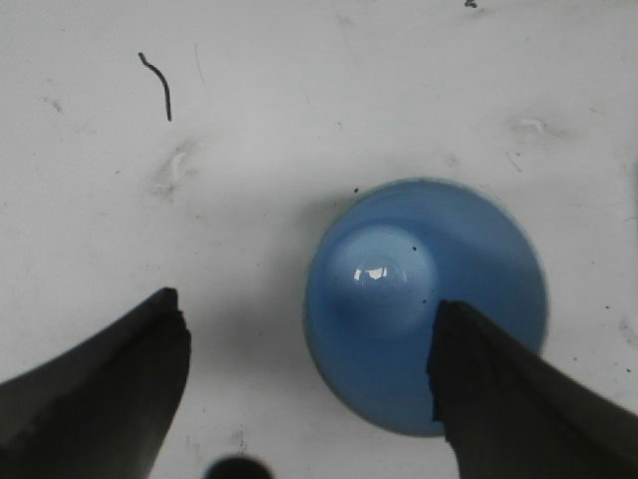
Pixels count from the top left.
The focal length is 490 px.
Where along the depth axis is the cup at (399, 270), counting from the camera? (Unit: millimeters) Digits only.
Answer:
229
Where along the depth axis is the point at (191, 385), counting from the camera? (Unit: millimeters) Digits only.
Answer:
222
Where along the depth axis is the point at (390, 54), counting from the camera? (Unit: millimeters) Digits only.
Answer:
239
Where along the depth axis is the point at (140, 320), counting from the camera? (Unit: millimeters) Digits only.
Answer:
96
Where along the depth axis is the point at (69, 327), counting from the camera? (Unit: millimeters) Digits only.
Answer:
222
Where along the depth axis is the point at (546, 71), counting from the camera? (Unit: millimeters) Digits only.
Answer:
242
